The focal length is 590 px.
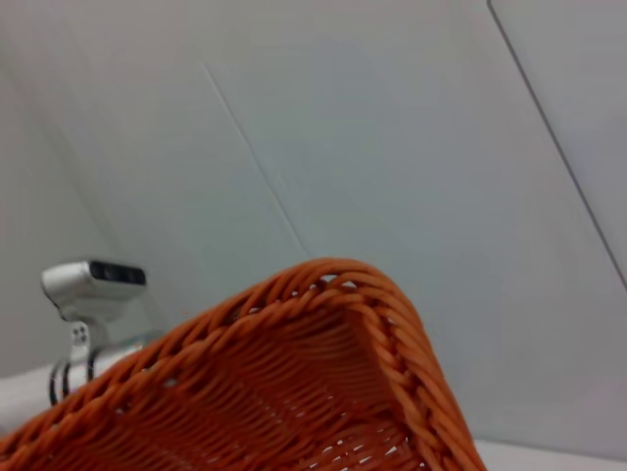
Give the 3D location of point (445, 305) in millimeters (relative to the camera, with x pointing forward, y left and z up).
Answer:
(478, -101, -55)

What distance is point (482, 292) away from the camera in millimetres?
448

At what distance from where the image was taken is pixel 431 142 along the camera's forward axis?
0.420 m

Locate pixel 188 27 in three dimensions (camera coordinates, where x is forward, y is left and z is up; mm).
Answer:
(547, 120, 191)

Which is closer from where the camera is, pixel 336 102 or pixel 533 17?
pixel 533 17

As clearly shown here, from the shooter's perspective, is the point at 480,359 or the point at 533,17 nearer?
the point at 533,17

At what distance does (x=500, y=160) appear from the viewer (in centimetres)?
39.1

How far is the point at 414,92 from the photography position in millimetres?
412

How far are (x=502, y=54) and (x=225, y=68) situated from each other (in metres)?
0.265

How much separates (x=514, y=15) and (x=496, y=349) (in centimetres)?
24.8

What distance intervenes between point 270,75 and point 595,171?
270 millimetres

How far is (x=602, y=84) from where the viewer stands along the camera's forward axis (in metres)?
0.328

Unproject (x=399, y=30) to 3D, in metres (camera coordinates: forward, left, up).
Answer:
(0.401, -0.053, 0.138)

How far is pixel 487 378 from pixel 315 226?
19.5 centimetres

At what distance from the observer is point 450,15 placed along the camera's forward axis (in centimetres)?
37.2

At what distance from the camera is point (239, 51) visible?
0.513 metres

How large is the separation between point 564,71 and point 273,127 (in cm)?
25.7

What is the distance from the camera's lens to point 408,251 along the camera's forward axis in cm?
47.9

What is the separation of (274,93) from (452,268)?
20.8 centimetres

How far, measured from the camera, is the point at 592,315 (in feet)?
1.305
